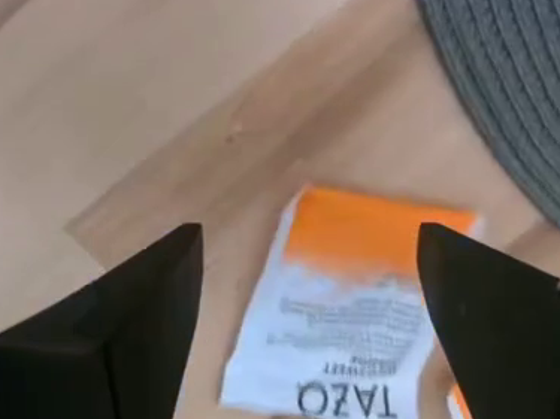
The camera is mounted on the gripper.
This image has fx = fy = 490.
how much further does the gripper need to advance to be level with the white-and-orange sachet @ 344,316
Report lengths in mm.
It's 24 millimeters.

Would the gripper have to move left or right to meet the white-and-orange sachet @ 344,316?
I'd say right.

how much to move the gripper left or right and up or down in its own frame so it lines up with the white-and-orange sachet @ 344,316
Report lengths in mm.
Move 12 millimeters to the right and 37 millimeters down.

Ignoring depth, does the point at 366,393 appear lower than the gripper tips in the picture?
Yes.

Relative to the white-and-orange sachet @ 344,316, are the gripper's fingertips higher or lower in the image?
In the image, the gripper's fingertips appear higher than the white-and-orange sachet @ 344,316.

